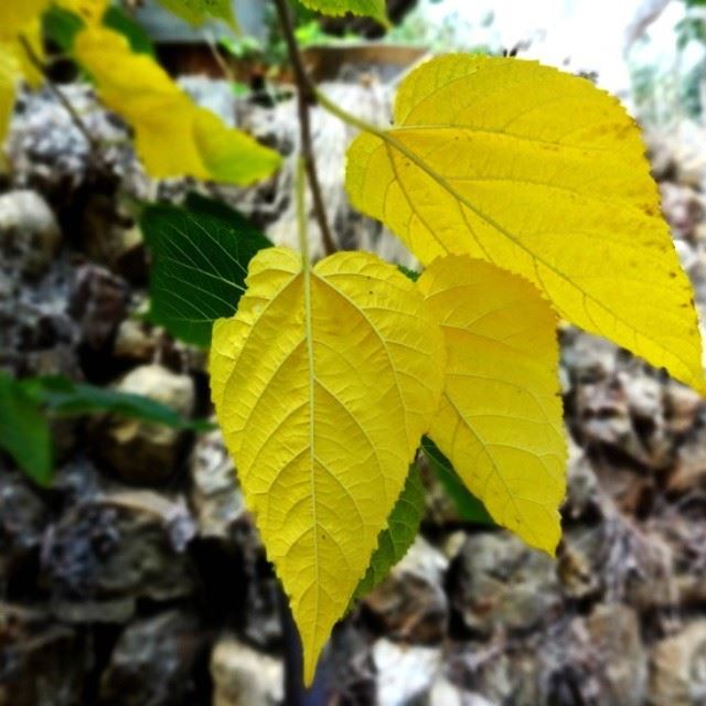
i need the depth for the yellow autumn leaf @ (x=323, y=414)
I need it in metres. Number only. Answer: 0.331
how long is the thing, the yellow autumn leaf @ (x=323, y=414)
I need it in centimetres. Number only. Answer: 12.5
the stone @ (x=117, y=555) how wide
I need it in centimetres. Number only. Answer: 17.1
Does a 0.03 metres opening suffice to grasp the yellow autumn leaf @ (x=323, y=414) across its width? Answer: No
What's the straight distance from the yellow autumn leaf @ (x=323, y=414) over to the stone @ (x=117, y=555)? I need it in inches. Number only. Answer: 37.5
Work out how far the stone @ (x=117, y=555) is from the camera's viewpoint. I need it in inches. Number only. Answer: 48.4
